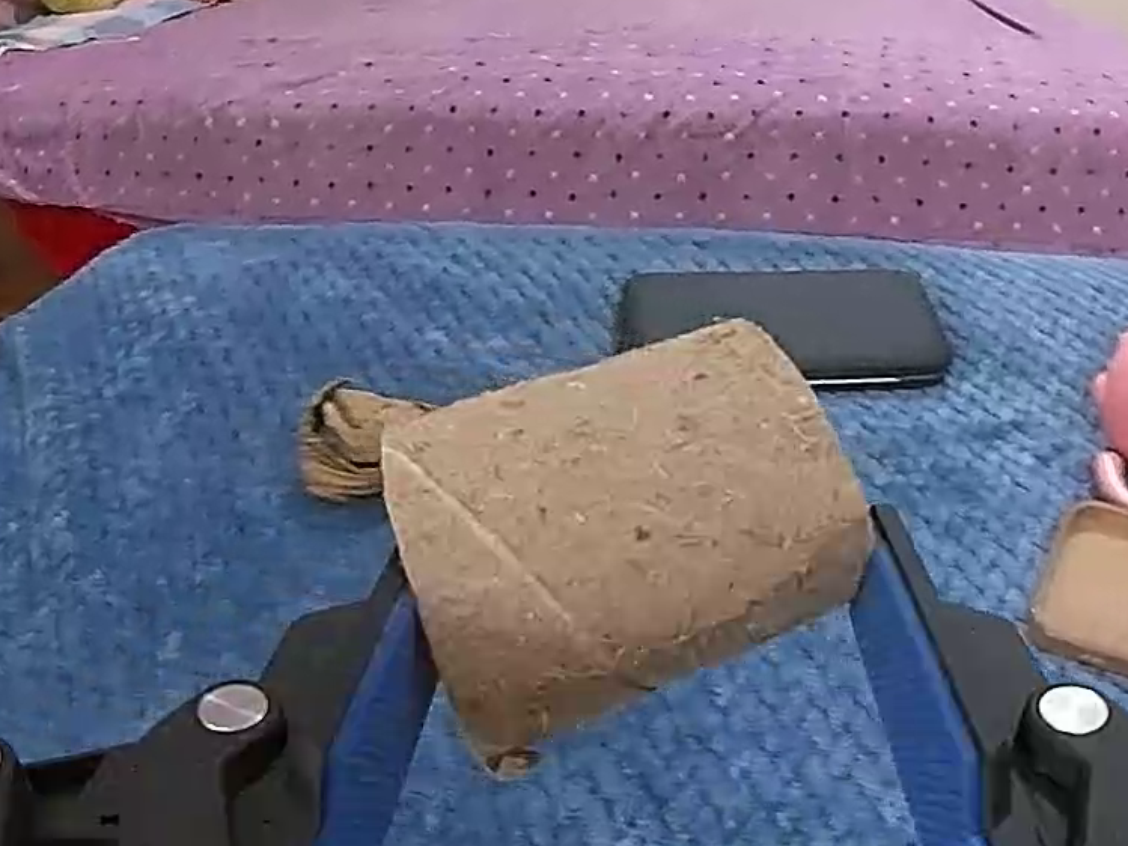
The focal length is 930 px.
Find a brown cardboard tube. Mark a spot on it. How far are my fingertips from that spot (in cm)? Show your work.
Where the fingertips would meet: pixel (646, 546), depth ≈ 13.1 cm
Brown cardboard tube: pixel (603, 530), depth ≈ 10.3 cm
Forward = object depth - fingertip depth = 10.3 - 13.1 = -2.8 cm
Right of the fingertips ≈ -0.5 cm
Down from the fingertips ≈ -0.9 cm
Distance = sqrt(forward^2 + right^2 + down^2) = sqrt((-2.8)^2 + (-0.5)^2 + (-0.9)^2) = 3.0 cm
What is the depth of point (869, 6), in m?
1.515
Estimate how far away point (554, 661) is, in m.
0.097
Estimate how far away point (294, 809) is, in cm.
6.3
